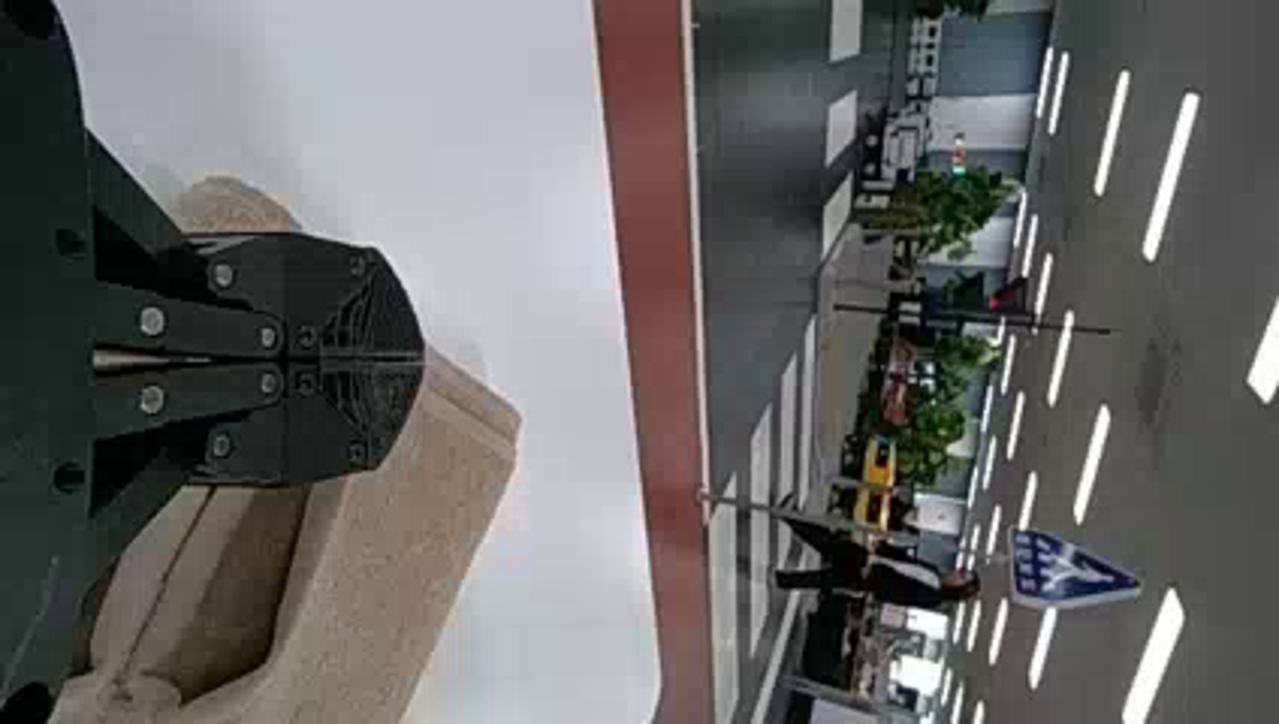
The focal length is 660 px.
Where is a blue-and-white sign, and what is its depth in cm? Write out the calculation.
Location: (1063, 580)
Edge pixels: (1012, 570), (1117, 570)
Size in pixels = 1117 - 1012 = 105 px
True size: about 44.8 cm
Depth = focal length * true size / size in pixels = 660 * 44.8 / 105 = 281.6 cm
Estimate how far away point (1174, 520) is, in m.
4.16
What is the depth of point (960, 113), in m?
12.31
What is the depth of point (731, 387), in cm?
407.9
